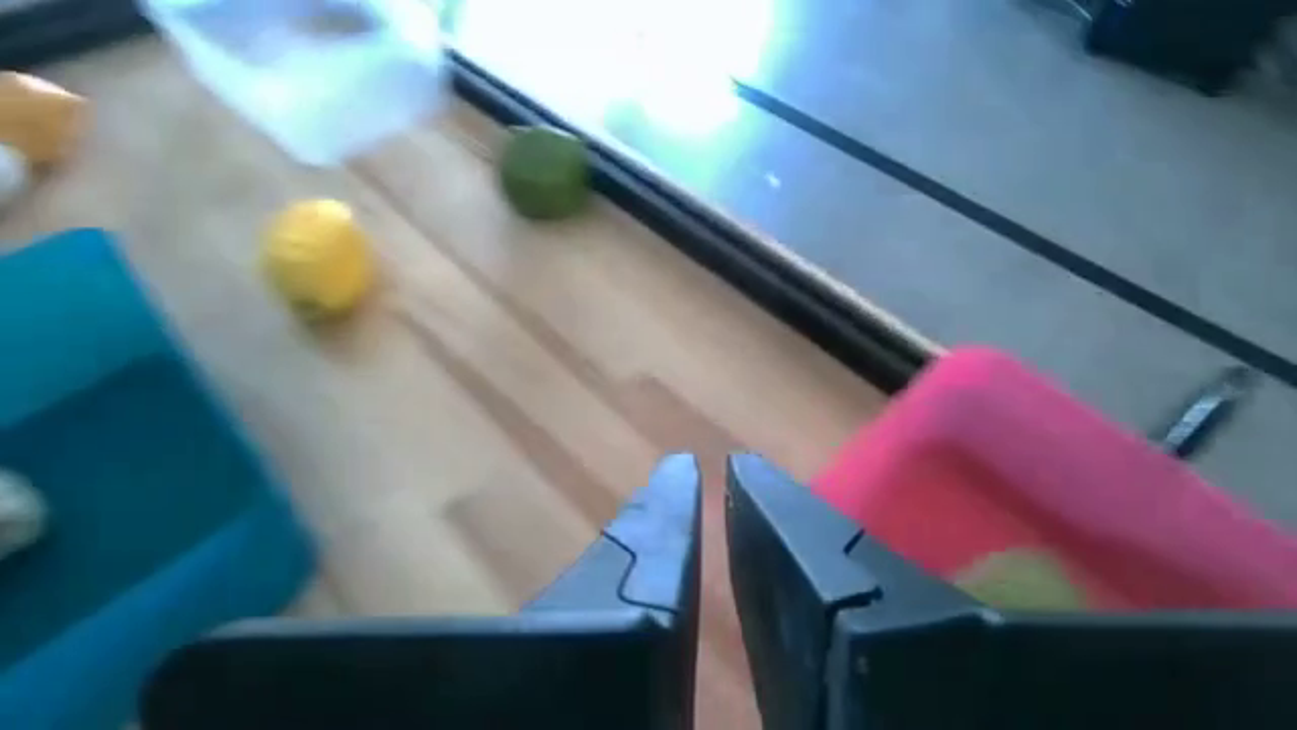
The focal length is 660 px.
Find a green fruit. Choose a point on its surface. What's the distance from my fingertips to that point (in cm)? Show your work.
Where the fingertips would meet: at (725, 477), depth ≈ 10.9 cm
Green fruit: at (542, 161), depth ≈ 35.7 cm
Forward = object depth − fingertip depth = 35.7 − 10.9 = 24.8 cm
Right of the fingertips ≈ -7.6 cm
Down from the fingertips ≈ -13.0 cm
Distance = √(forward² + right² + down²) = √(24.8² + (-7.6)² + (-13.0)²) = 29.0 cm
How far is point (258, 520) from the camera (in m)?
0.20
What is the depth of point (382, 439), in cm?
29.1
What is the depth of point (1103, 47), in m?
2.21
